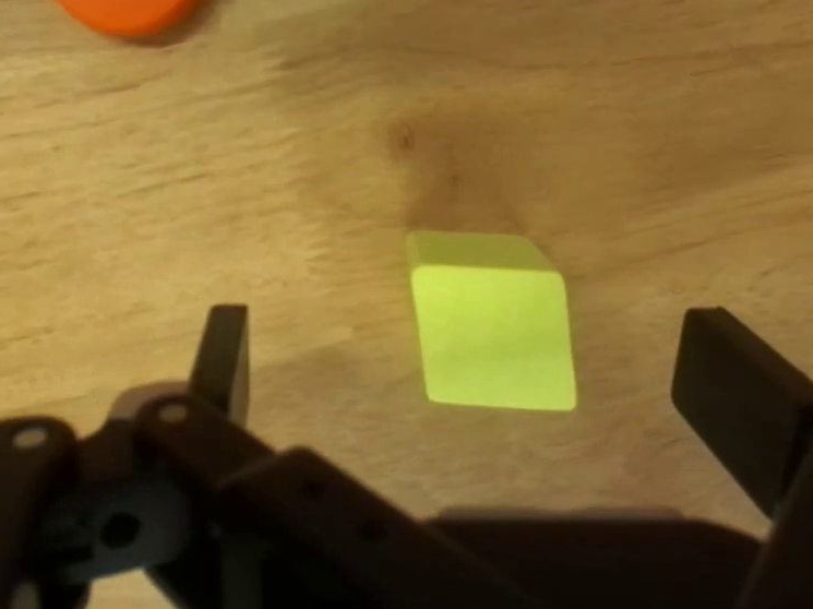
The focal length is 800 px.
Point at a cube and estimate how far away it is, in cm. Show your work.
Location: (499, 337)
Endpoints: (417, 325), (569, 316)
Apparent size = √((569 - 417)² + (325 - 316)²) = 152 px
True size ≈ 2.8 cm
Distance from the camera = focal length × true size / apparent size = 800 × 2.8 / 152 = 14.7 cm
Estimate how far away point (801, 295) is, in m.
0.180
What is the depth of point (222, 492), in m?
0.093
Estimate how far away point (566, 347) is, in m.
0.151
